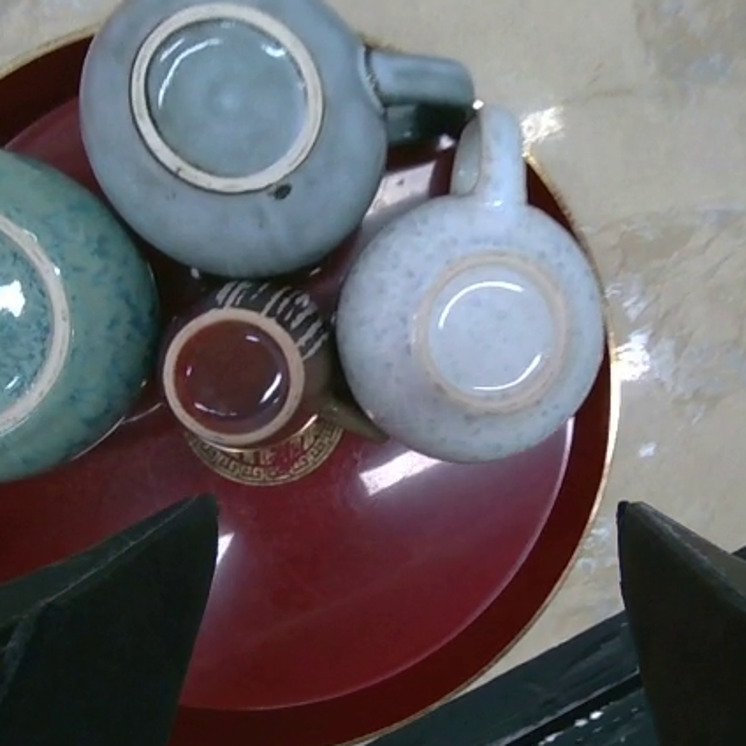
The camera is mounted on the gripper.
Question: In this wrist-camera shot, is the teal bowl at x=21, y=312 to the right or the left of the red tray at x=380, y=570?
Answer: Left.

Question: Would the robot find the white speckled mug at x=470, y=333 too wide for its fingers, which open to 4.8cm?
Answer: Yes.

Question: To get to the teal bowl at x=21, y=312, must the white speckled mug move right or left in the picture?
Answer: Left.

